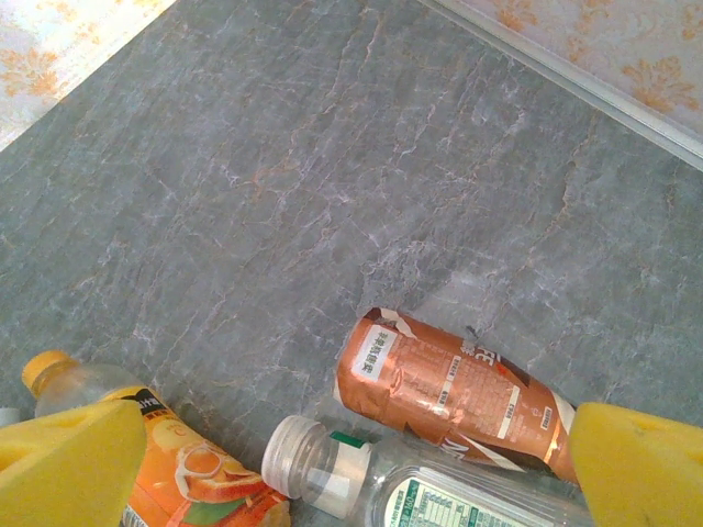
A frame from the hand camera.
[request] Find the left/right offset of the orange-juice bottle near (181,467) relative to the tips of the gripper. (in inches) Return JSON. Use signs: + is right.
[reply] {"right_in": -3.7}
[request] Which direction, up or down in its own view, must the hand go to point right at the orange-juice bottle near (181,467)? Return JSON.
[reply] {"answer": "down"}
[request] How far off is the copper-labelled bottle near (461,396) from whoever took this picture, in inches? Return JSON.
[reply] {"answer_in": 7.9}
